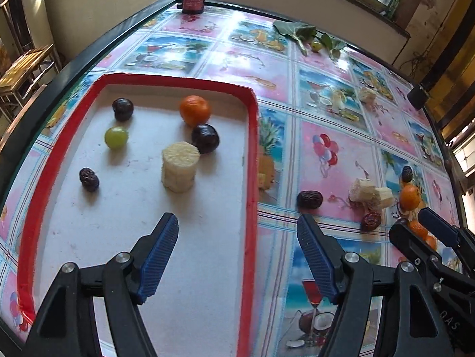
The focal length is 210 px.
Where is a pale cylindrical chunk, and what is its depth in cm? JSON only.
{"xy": [180, 166], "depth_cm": 15.4}
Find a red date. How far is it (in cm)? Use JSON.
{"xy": [89, 179], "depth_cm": 15.2}
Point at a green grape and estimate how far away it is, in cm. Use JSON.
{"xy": [116, 136], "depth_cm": 17.7}
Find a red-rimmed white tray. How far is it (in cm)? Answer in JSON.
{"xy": [252, 149], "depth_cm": 19.4}
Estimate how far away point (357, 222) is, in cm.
19.9
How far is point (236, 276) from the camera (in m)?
0.15
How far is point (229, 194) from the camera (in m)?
0.19
